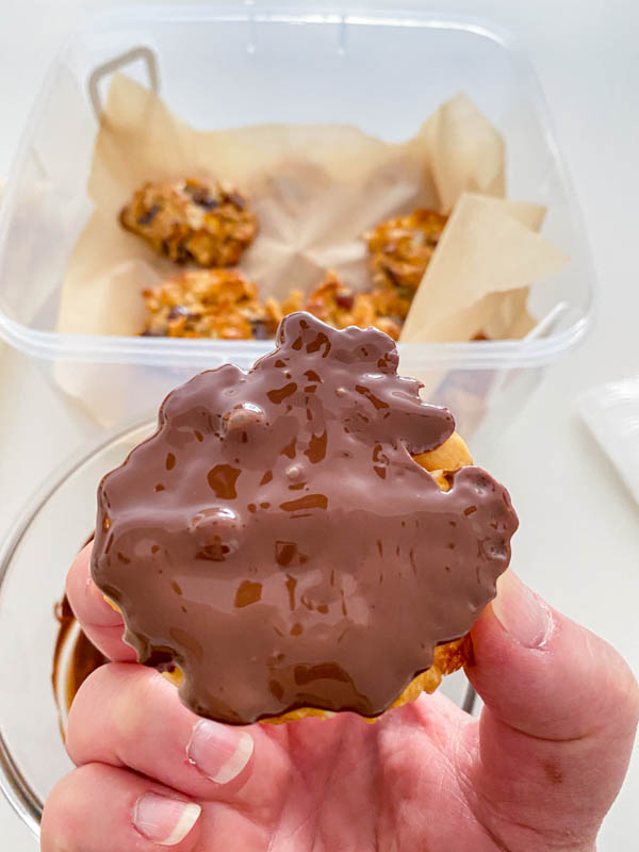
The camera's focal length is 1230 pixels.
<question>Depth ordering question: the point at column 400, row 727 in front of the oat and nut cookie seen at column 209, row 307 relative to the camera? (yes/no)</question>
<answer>yes</answer>
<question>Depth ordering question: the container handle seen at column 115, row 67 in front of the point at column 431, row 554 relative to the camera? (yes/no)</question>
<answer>no</answer>
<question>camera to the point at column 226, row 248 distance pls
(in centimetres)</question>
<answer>52.2 cm</answer>
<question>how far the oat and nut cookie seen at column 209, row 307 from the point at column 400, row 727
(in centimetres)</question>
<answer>20.0 cm</answer>
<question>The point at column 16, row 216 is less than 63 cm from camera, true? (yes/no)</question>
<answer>yes</answer>
